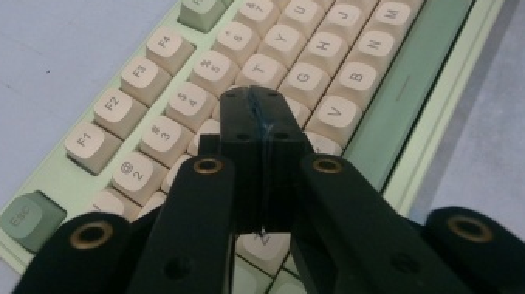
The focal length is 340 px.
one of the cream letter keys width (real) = 16 mm.
